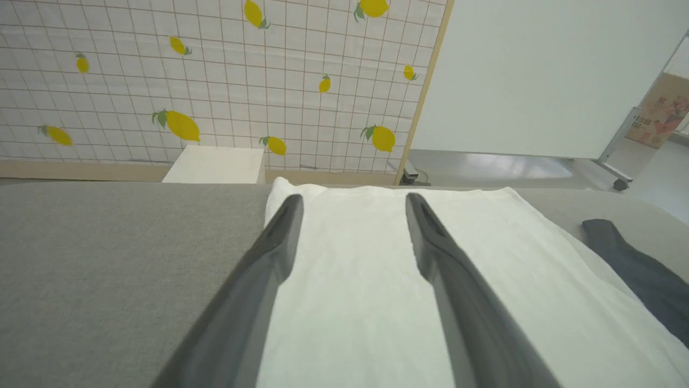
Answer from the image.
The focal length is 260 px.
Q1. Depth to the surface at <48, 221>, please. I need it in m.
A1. around 0.247 m

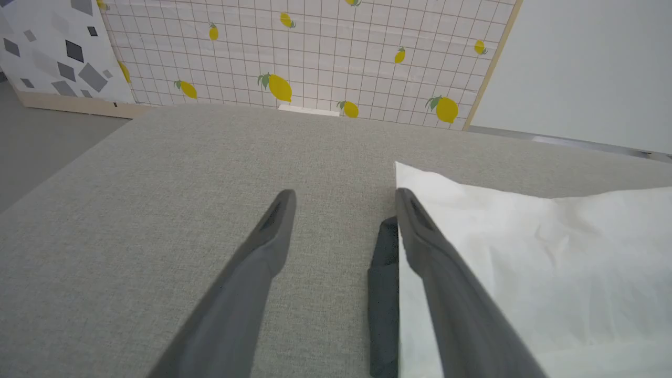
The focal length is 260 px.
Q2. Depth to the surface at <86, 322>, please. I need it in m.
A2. around 0.165 m

